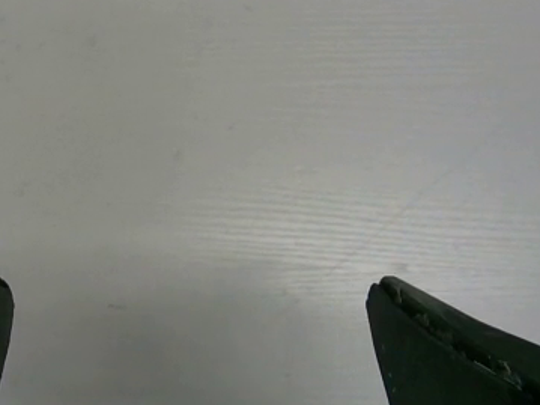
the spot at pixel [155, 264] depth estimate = 31.0 centimeters
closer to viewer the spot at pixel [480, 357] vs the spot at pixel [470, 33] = the spot at pixel [480, 357]
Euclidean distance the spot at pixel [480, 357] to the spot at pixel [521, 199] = 25.1 centimeters
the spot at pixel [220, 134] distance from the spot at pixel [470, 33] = 14.7 centimeters
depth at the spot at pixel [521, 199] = 32.6 centimeters
